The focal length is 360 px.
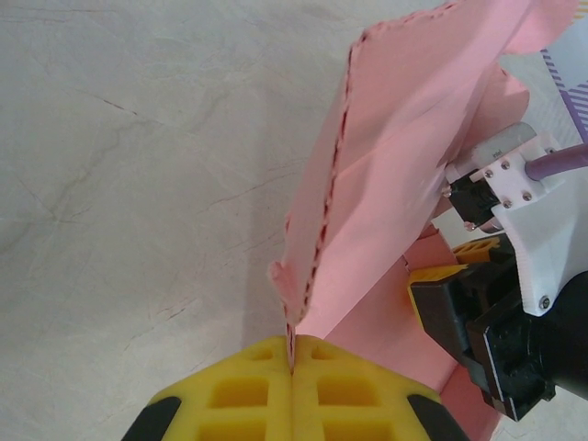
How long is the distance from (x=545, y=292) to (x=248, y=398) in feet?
0.46

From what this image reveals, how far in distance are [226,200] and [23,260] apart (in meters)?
0.10

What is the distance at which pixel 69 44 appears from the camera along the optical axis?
189mm

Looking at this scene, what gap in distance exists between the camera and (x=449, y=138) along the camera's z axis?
0.15 m

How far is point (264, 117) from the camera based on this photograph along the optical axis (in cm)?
23.9

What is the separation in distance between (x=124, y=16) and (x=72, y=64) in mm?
48

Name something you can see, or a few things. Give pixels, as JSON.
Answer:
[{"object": "paper box", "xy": [404, 139]}]

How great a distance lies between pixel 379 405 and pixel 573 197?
5.40 inches

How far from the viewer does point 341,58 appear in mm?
295

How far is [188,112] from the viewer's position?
8.38 inches

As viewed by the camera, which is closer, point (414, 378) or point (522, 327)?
point (522, 327)

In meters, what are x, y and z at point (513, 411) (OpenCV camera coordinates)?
(0.105, 0.089, 0.167)

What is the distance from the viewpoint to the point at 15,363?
5.64 inches

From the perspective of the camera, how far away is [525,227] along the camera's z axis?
143 mm

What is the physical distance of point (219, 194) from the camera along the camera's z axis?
8.18 inches

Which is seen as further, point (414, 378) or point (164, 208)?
point (414, 378)

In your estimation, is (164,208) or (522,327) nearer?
(522,327)

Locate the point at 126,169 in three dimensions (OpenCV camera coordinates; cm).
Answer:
(-8.4, -2.7, 18.6)
